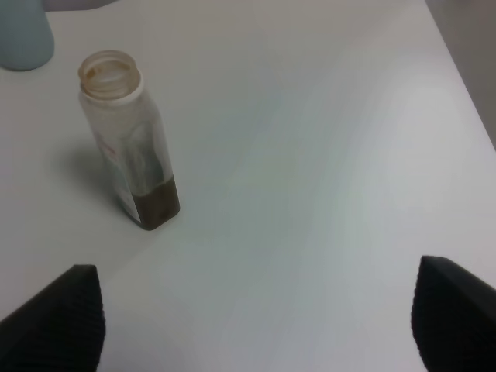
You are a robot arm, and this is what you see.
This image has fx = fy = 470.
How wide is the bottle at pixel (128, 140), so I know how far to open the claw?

roughly 5.1 cm

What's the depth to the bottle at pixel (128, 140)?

Close to 33.3 cm.

